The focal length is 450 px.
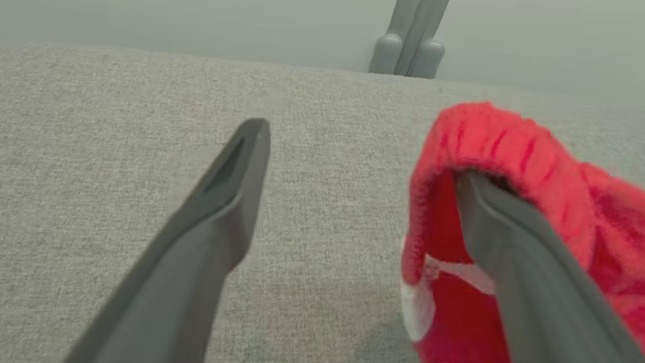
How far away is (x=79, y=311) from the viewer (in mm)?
196

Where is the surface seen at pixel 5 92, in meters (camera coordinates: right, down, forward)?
(-0.191, -0.054, 0.268)

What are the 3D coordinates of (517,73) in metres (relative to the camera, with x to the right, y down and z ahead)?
(0.328, -0.179, 0.708)

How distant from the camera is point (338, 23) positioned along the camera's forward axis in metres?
0.614

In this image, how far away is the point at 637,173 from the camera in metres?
0.315

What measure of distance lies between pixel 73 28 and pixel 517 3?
0.631 metres

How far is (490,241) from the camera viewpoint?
83 millimetres

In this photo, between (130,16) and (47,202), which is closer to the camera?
(47,202)

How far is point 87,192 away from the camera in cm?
23.2

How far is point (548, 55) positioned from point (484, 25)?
0.453 feet

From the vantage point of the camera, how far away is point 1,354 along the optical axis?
0.183 meters

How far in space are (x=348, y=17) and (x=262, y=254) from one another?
47.2 centimetres

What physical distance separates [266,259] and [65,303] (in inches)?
3.35

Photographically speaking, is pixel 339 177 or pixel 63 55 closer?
pixel 339 177

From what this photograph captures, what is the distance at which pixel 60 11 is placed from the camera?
578 mm

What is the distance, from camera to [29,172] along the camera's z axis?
234mm

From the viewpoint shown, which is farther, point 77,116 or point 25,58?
point 25,58
